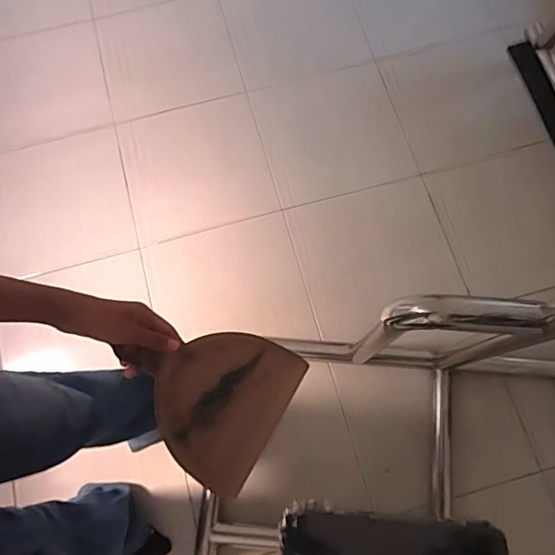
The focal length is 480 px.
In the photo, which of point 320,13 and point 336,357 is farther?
point 320,13

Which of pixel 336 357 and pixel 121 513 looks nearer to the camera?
pixel 121 513

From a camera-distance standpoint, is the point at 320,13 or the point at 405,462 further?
the point at 320,13

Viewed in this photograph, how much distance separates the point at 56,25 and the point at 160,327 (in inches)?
55.56

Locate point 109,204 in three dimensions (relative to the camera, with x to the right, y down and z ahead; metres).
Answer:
(-0.508, -0.221, 1.459)

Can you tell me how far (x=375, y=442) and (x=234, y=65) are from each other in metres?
1.254

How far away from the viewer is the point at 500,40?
1.393 meters

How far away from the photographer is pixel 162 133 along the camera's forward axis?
4.626 feet

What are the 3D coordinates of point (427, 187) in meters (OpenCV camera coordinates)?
(0.404, -0.244, 1.301)

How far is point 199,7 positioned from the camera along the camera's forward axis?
1.527 metres

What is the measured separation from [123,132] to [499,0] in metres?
1.193

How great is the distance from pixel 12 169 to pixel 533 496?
64.99 inches

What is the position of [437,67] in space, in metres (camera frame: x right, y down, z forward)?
(0.475, -0.624, 1.434)

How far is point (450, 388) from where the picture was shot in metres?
1.162

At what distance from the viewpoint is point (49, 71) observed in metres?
1.544

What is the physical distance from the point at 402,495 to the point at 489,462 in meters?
0.223

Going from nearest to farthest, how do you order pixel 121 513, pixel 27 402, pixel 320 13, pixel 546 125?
pixel 27 402 → pixel 121 513 → pixel 546 125 → pixel 320 13

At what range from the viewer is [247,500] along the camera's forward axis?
1.134 meters

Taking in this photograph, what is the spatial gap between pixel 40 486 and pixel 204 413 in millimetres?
768

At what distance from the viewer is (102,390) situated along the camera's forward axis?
2.952ft

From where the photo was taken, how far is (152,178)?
142.3cm

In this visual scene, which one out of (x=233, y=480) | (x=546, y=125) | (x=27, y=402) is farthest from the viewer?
(x=546, y=125)

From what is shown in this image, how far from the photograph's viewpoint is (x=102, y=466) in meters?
1.111
